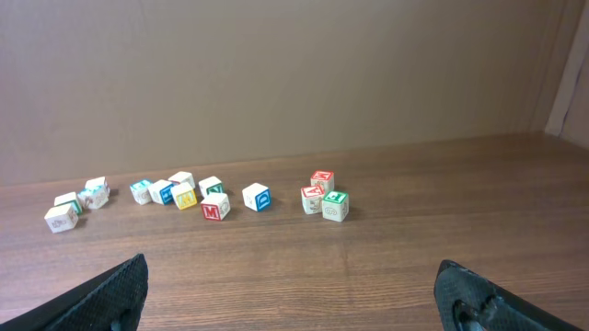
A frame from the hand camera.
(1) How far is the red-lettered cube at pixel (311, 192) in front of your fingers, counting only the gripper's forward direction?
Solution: In the gripper's forward direction, the gap from the tips to the red-lettered cube at pixel (311, 192) measures 31.6 cm.
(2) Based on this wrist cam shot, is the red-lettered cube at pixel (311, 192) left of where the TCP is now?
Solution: Nope.
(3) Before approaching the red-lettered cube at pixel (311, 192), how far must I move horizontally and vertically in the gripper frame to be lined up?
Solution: The sideways and vertical offset from the gripper's axis to the red-lettered cube at pixel (311, 192) is 2.7 cm right and 15.1 cm down.
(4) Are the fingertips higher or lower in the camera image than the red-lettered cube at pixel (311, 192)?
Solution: In the camera image, the fingertips appear lower than the red-lettered cube at pixel (311, 192).
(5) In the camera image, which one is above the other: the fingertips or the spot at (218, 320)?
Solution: The fingertips appear above the spot at (218, 320) in the camera image.
